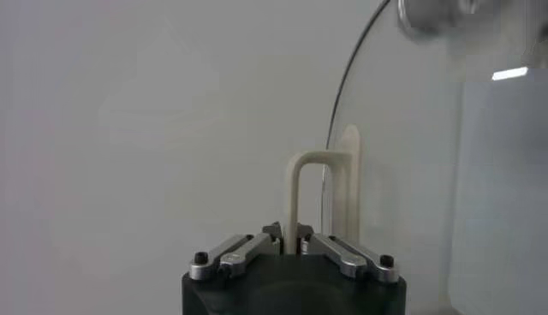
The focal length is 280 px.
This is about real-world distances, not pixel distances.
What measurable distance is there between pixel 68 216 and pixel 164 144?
0.247 metres

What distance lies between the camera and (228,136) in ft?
1.824

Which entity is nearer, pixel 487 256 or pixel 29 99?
pixel 487 256

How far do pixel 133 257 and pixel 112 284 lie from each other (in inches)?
2.83

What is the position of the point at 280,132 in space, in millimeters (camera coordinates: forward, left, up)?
(552, -10, 52)

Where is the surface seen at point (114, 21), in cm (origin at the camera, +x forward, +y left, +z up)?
(55.4, 32.0, 27.2)

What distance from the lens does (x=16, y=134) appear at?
0.558 m

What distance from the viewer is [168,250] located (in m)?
0.569

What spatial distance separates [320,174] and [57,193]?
0.532m

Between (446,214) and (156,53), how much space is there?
64.1 centimetres

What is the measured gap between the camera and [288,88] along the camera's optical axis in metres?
0.548

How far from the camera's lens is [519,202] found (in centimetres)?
40.1

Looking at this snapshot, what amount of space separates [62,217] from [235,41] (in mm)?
498

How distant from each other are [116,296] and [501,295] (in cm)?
69.1

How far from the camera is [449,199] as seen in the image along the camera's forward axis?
52.1cm

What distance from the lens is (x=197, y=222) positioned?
0.564 metres

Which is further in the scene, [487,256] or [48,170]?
[48,170]

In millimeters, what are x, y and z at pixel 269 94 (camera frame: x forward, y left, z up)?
(550, 12, 125)

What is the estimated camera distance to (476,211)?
47.7 cm

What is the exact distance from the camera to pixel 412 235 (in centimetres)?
52.7
